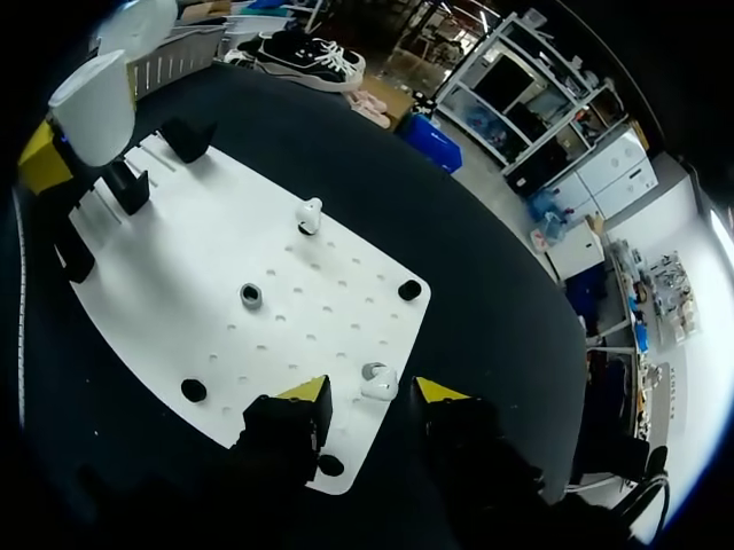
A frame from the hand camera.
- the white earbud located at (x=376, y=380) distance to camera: 10 cm
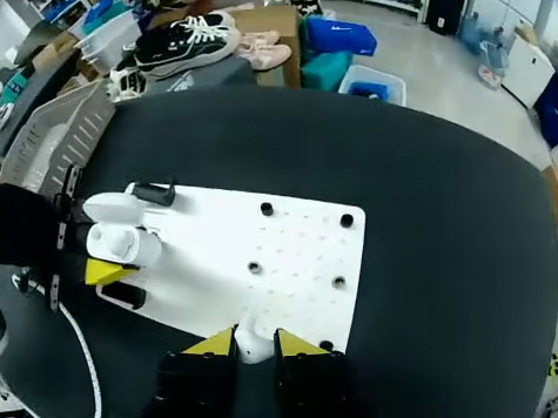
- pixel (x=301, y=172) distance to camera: 28 cm
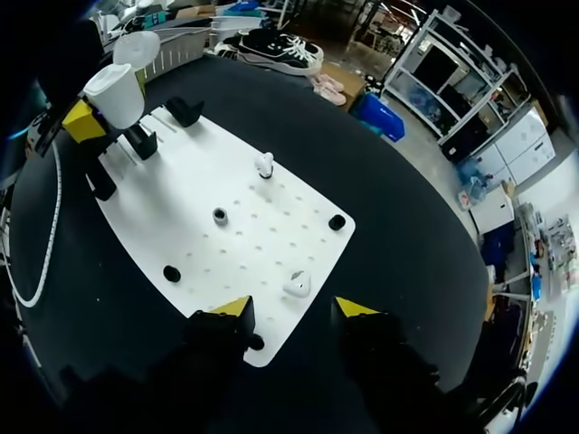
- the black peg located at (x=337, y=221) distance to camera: 17 cm
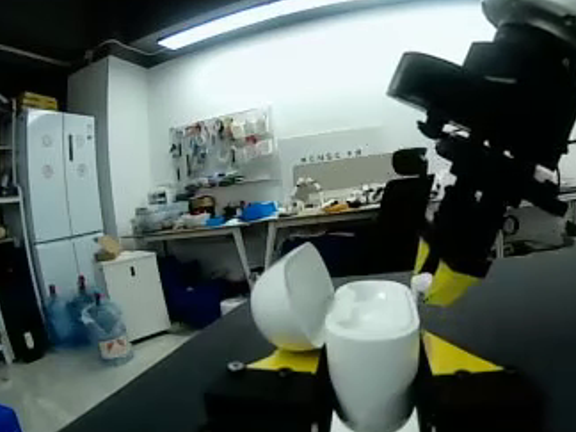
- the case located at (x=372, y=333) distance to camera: 9 cm
